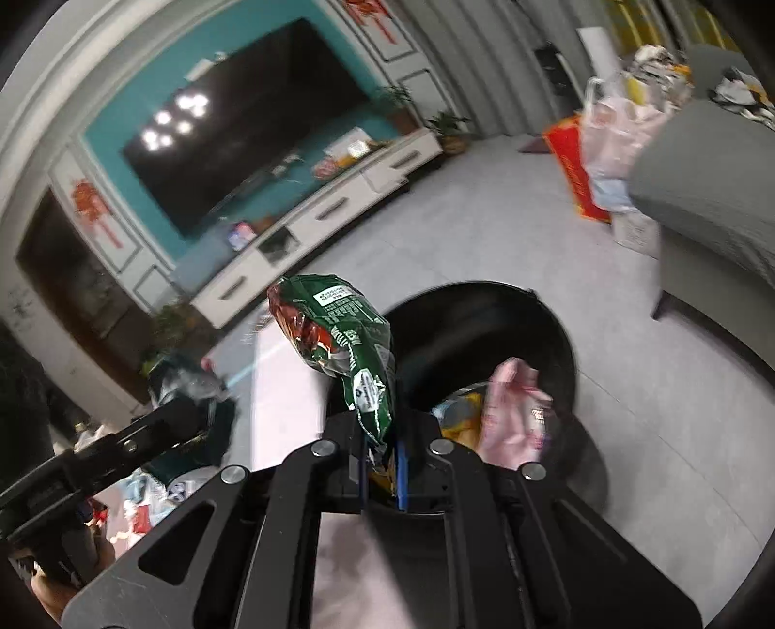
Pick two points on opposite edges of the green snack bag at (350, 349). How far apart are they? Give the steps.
True span ≈ 3.7 cm
Opposite edges: (322, 373), (386, 320)
Span in the image = √((386 − 322)² + (373 − 320)²) = 83 px
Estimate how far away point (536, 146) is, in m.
1.50
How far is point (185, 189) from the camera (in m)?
1.62
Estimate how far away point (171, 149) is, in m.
1.45
